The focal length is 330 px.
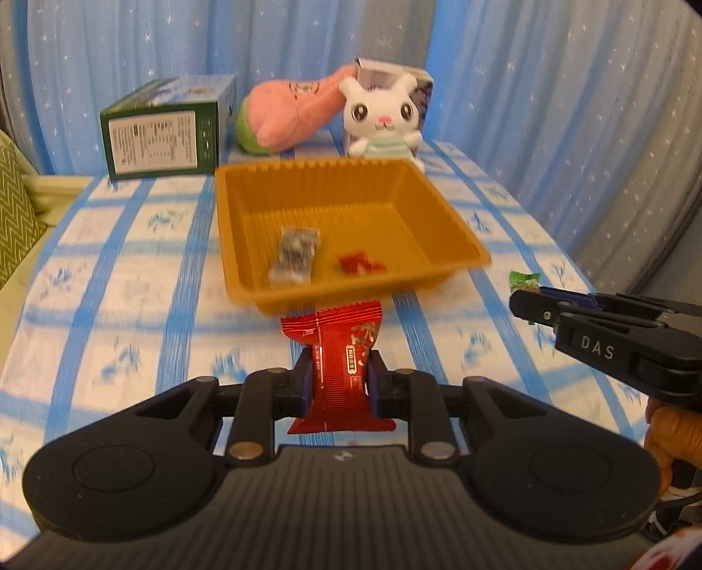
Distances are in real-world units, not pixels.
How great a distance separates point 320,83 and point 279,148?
0.14 meters

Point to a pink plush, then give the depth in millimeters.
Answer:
(290, 116), 492 millimeters

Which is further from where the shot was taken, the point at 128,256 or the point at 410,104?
the point at 410,104

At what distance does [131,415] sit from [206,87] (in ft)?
1.92

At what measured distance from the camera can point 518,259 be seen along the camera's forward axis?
44.3cm

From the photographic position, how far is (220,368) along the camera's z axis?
0.27 meters

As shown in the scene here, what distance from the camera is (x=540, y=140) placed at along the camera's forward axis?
0.70 metres

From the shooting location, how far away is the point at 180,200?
0.42 m

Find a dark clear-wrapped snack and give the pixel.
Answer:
[295,254]

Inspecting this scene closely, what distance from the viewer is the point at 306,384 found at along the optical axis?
10.3 cm

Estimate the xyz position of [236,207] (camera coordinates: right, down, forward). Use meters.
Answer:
(-0.131, -0.088, 0.385)

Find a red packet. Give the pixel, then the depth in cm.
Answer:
(340,364), 13.8 cm

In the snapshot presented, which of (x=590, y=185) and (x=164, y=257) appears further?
(x=590, y=185)

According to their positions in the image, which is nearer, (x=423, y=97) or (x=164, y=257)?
(x=164, y=257)

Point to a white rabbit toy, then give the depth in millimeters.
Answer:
[384, 121], 462 millimeters

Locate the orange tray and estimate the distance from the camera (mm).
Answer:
(456, 246), 368 mm

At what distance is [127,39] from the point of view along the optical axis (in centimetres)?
56.3

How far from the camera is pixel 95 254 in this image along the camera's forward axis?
324 mm

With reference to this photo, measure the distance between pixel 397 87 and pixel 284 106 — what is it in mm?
191

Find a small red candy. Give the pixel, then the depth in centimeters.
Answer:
[361,263], 35.7 centimeters

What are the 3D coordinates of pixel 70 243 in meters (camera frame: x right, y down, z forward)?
(-0.365, -0.047, 0.326)

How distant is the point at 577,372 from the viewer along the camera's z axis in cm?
30.8

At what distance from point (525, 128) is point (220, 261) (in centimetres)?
80.6
